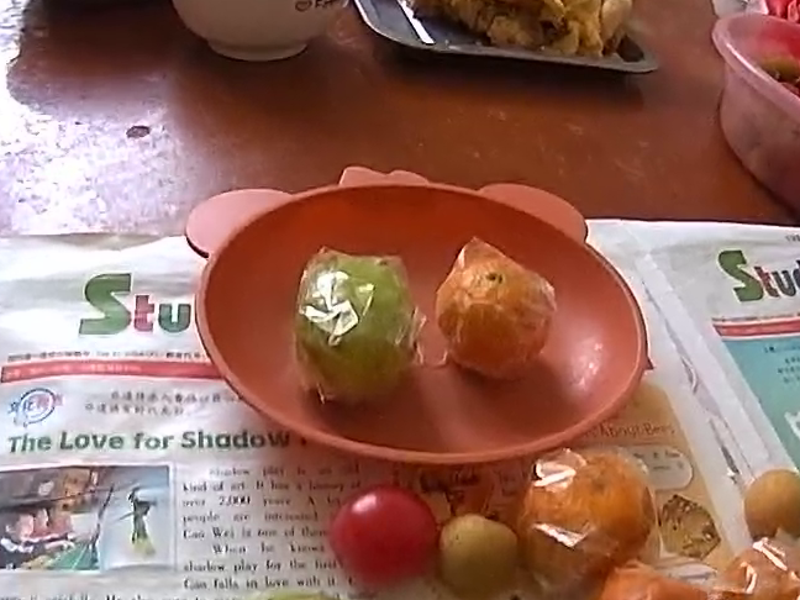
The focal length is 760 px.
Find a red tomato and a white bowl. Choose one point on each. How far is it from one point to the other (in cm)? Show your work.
Red tomato: pixel (383, 533), depth ≈ 20.0 cm
White bowl: pixel (253, 26), depth ≈ 37.3 cm
Offset in the image plane ≈ 25.0 cm
Depth offset = 37.3 - 20.0 = 17.3 cm
Total distance = sqrt(offset in the image plane^2 + depth offset^2) = sqrt(25.0^2 + 17.3^2) = 30.4 cm
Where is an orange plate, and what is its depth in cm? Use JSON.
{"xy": [445, 416], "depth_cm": 25.1}
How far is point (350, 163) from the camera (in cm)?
34.7
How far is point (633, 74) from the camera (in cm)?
47.0
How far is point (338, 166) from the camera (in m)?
0.345
